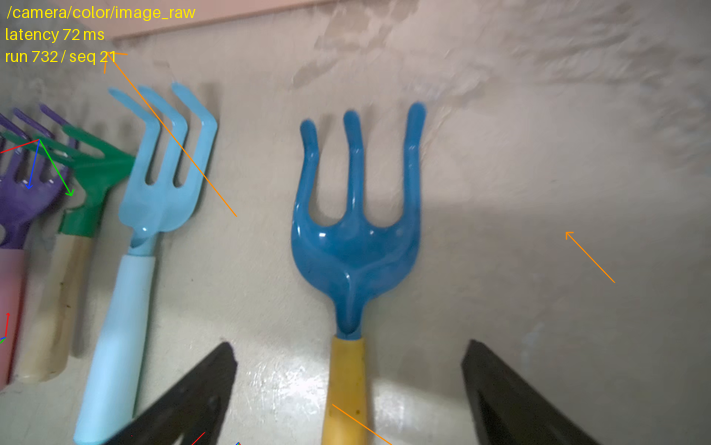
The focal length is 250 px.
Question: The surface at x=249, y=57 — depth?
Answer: approx. 184 millimeters

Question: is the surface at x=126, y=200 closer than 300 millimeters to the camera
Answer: yes

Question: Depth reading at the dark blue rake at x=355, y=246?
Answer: approx. 139 millimeters

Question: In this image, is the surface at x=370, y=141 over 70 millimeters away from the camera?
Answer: yes

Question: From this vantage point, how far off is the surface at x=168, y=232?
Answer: approx. 186 millimeters

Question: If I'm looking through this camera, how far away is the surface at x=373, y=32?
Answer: approx. 161 millimeters

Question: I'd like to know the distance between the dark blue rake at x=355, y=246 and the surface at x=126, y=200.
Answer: approx. 181 millimeters

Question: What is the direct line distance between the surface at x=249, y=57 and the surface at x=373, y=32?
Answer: approx. 93 millimeters

